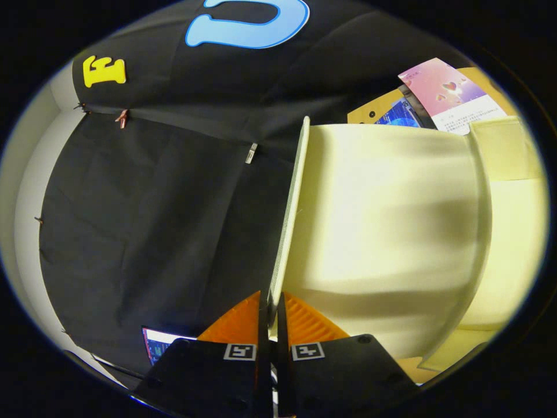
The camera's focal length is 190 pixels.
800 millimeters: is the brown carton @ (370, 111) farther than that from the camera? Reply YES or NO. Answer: NO
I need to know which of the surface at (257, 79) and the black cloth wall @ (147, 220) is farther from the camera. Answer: The black cloth wall @ (147, 220) sits farther back.
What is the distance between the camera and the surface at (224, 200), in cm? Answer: Looks like 77.3 centimeters.
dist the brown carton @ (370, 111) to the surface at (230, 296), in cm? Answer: Best guess: 97.2 centimeters.
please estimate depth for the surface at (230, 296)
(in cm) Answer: It's about 72.2 centimeters away.
